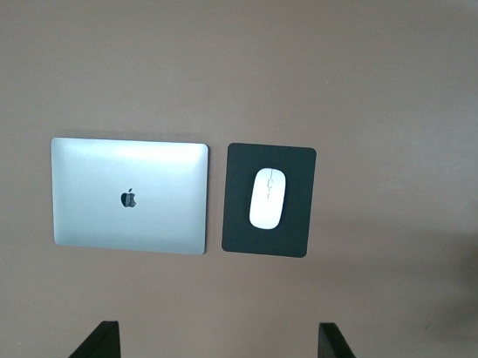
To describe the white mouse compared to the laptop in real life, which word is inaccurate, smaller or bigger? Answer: bigger
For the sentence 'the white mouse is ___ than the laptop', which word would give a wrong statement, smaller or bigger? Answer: bigger
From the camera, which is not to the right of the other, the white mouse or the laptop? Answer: the laptop
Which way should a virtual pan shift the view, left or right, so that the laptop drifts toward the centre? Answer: left
